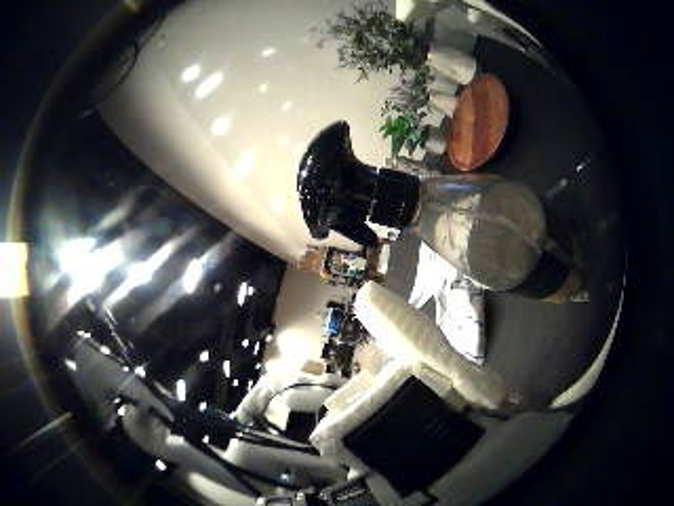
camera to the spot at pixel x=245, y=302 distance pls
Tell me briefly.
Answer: Roughly 4.38 m.
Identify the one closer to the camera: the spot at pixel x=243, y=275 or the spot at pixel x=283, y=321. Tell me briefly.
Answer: The spot at pixel x=243, y=275 is closer.
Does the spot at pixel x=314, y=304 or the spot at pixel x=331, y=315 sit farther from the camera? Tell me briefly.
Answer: That would be the spot at pixel x=314, y=304.
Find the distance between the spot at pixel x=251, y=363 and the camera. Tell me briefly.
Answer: About 4.63 m.
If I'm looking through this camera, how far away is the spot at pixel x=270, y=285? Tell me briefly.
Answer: Depth: 5.69 m.
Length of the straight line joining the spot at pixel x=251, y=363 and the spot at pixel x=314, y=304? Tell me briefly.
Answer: About 3.31 m.
